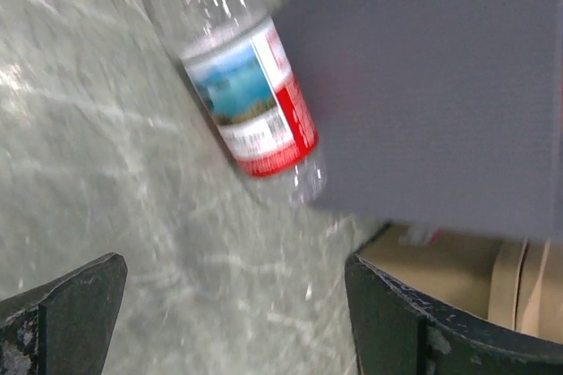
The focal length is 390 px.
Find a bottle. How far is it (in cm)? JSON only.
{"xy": [220, 39], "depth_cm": 21.7}
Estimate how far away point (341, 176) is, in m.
0.32
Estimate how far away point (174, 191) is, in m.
0.26
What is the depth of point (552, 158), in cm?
21.4
